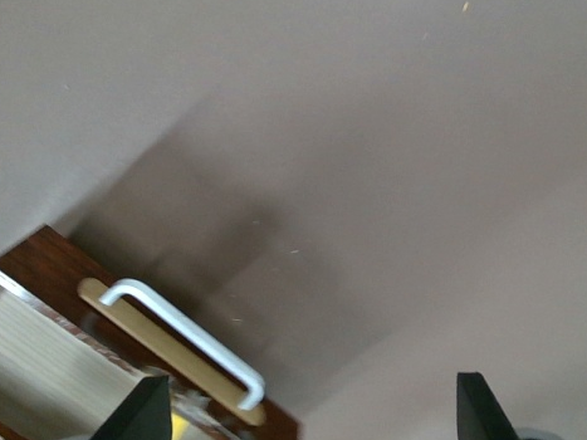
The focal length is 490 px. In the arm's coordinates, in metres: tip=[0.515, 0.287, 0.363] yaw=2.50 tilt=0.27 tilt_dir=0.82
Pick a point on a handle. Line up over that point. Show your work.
Handle: at (132, 287)
Spot straight below the gripper: (341, 132)
Gap right in the picture ≈ -0.172 m
Gap up in the picture ≈ -0.094 m
Picture right, in the arm's axes = (cos(yaw), sin(yaw)) = (cos(2.50), sin(2.50)) = (-0.801, 0.598)
Picture up, in the arm's axes = (-sin(yaw), cos(yaw)) = (-0.598, -0.801)
Move = gap right × picture right + gap up × picture up = -0.172 × (-0.801, 0.598) + (-0.094) × (-0.598, -0.801) = (0.194, -0.028) m
Target = tip + move = (0.515, 0.287) + (0.194, -0.028) = (0.709, 0.259) m
Distance to move = √(0.194² + (-0.028)²) = 0.196 m
Lined up before moving (within 0.02 m)? 0.196 ≥ 0.02, so no
